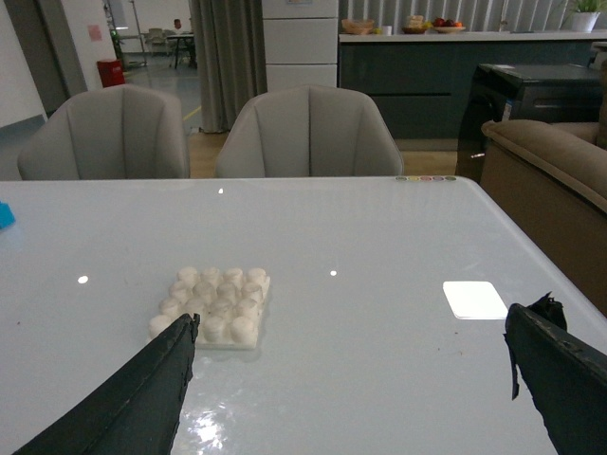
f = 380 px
farther from viewpoint point x=370, y=172 vs point x=15, y=382 - Point x=370, y=172
point x=470, y=233 vs point x=154, y=98 closest - Point x=470, y=233
point x=161, y=366 compared to point x=410, y=422, nearer - Point x=161, y=366
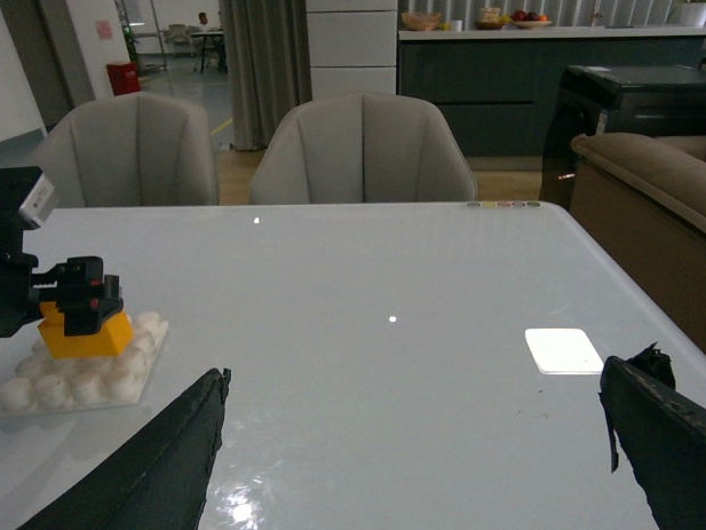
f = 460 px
farther from viewpoint point x=457, y=216 vs point x=81, y=371 - Point x=457, y=216
point x=2, y=294 vs point x=219, y=492 closest - Point x=2, y=294
point x=675, y=223 compared to point x=268, y=460, nearer - Point x=268, y=460
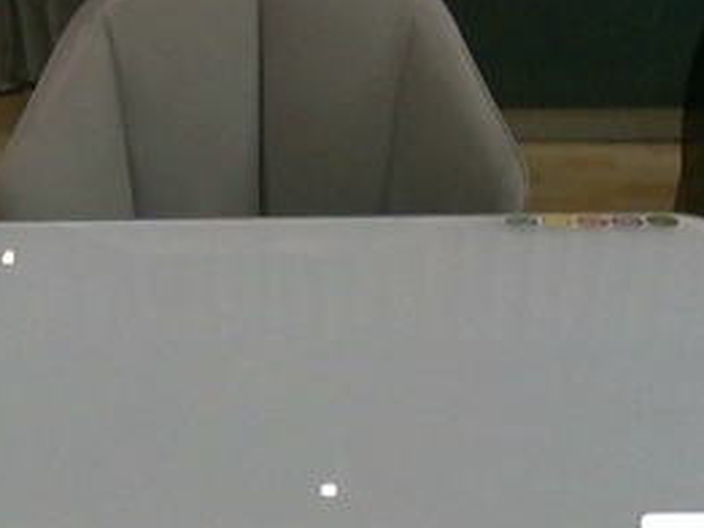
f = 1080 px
farther from viewpoint point x=227, y=192 vs point x=494, y=526 - Point x=227, y=192
point x=578, y=391 vs point x=527, y=483 closest - Point x=527, y=483
point x=408, y=502 compared to point x=238, y=294, nearer - Point x=408, y=502
